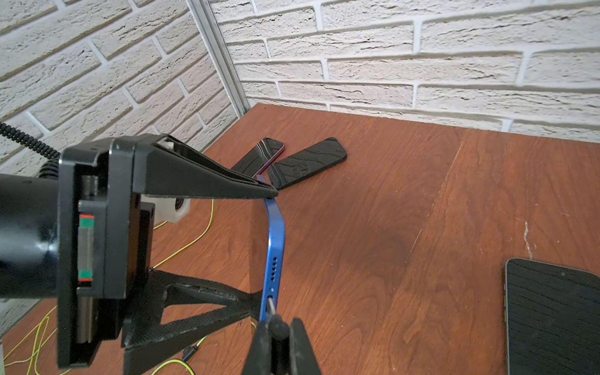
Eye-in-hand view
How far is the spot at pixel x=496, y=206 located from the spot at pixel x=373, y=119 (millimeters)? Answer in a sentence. The actual distance between the spot at pixel x=496, y=206 and the spot at pixel x=373, y=119 is close to 258 millimeters.
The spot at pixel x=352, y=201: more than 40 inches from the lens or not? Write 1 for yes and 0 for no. 0
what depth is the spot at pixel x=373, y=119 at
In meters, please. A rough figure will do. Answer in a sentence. Along the camera's viewing axis, the spot at pixel x=373, y=119 is 0.53 meters out.
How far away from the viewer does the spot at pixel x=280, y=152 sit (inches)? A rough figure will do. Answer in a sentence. In this image, the depth of the spot at pixel x=280, y=152 is roughly 21 inches.
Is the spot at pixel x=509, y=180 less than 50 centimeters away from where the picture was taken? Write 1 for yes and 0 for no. 1
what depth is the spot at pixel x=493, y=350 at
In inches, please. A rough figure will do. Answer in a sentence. The camera sees the spot at pixel x=493, y=350 at a depth of 10 inches.
